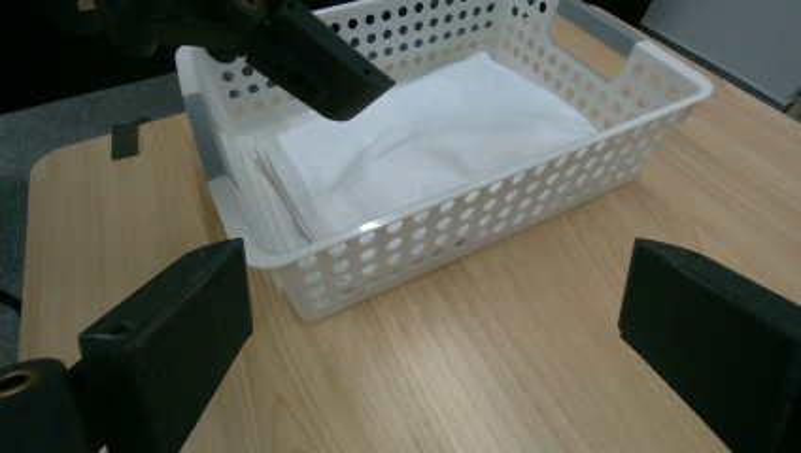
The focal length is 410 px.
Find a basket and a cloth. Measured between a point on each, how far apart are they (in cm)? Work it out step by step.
Basket: at (416, 36), depth ≈ 35.8 cm
Cloth: at (465, 121), depth ≈ 31.6 cm
Gap in the image plane ≈ 9.3 cm
Depth gap = 35.8 - 31.6 = 4.2 cm
Straight-line distance = √(gap in the image plane² + depth gap²) = √(9.3² + 4.2²) = 10.2 cm
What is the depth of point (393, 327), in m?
0.24
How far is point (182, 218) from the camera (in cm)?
29.6
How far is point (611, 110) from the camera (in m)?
0.31
